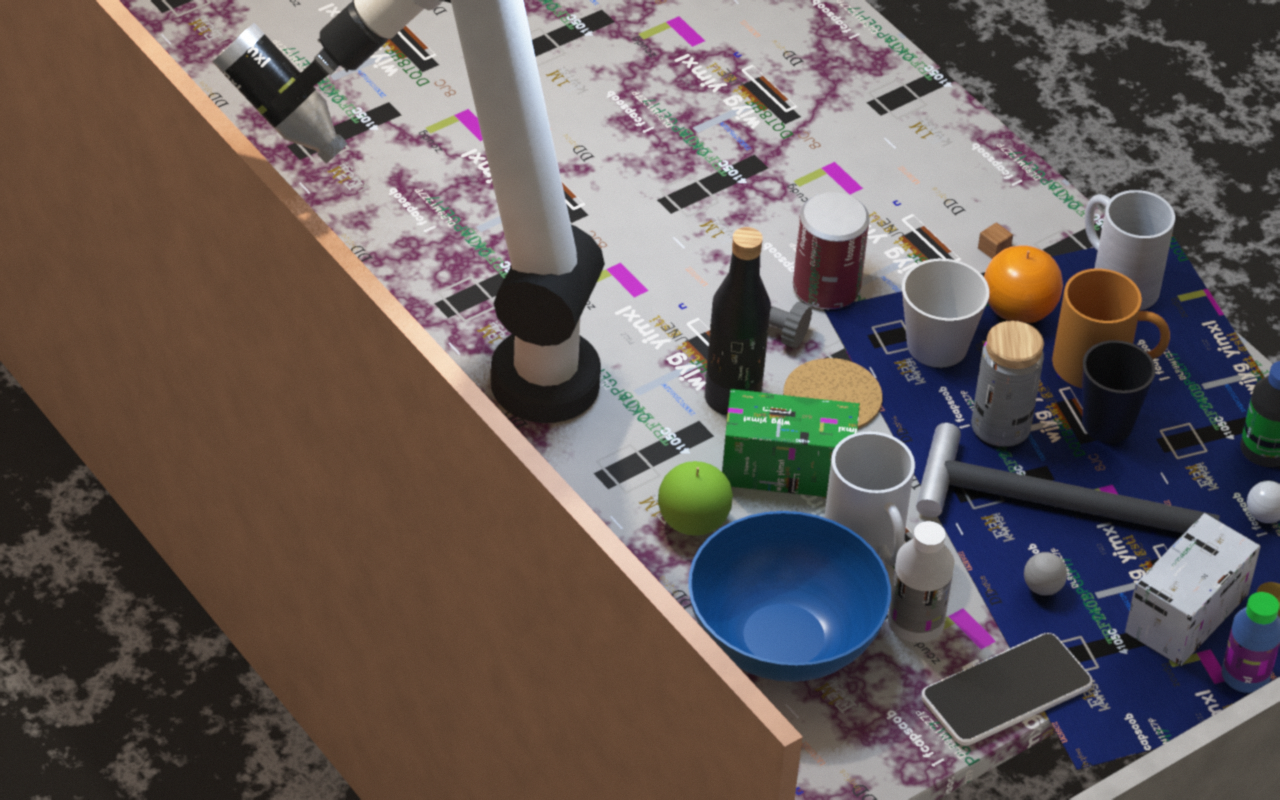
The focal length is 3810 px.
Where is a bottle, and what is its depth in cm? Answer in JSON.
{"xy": [921, 585], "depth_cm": 370.3}
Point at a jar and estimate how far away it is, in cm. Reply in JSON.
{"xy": [1008, 383], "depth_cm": 387.6}
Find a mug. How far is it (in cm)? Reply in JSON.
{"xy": [1133, 238], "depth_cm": 402.1}
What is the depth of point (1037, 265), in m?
4.031
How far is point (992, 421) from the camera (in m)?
3.922
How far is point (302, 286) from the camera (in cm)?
388.7
